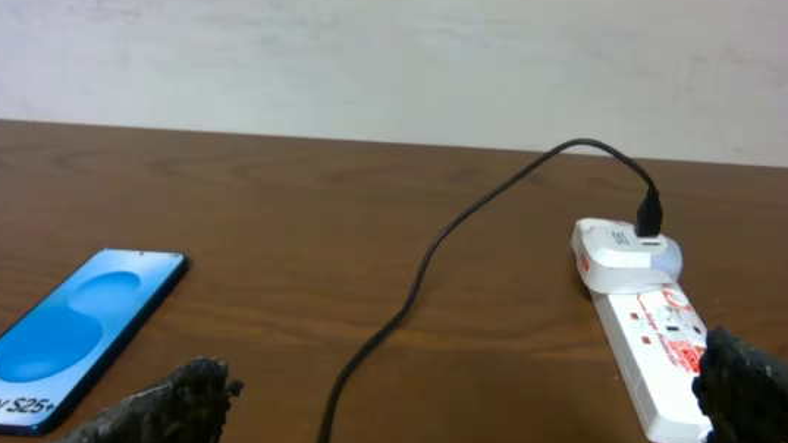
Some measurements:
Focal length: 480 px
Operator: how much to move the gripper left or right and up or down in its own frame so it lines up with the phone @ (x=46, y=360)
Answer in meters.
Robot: You'd move 0.240 meters left and 0.125 meters down.
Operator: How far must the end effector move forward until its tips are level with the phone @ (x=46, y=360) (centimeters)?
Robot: Approx. 14.8 centimeters.
